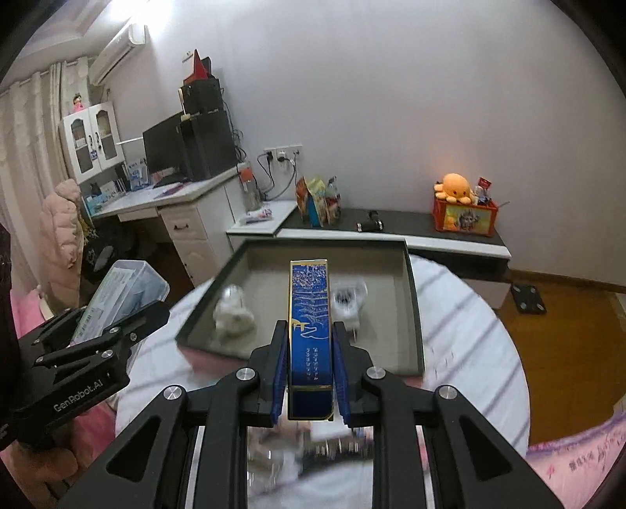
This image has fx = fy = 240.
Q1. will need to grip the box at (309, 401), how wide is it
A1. Probably around 1.8 centimeters.

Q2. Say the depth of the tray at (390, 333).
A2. It's about 28.7 centimeters away.

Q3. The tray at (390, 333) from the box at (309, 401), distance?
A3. roughly 22.7 centimeters

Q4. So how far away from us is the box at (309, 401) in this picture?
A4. Around 8.8 centimeters.

